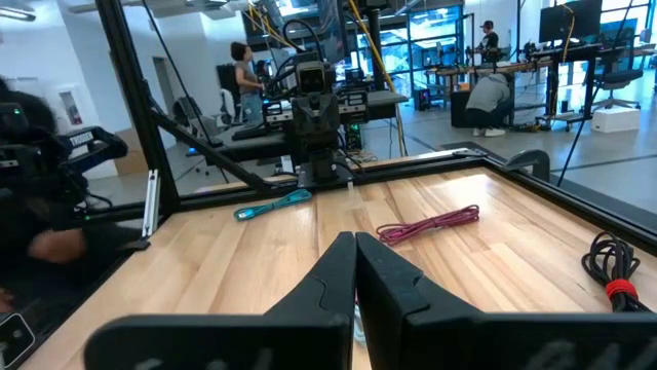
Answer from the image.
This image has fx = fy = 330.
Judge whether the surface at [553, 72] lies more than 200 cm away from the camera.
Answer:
Yes
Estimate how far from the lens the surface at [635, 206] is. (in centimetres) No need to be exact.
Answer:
Somewhere near 221 cm.
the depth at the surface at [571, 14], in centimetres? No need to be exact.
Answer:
That's 361 cm.
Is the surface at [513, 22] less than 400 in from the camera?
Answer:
Yes
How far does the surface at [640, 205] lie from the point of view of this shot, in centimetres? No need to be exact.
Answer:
220 cm from the camera.
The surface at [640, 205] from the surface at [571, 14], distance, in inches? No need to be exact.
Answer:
About 99 in, straight-line.
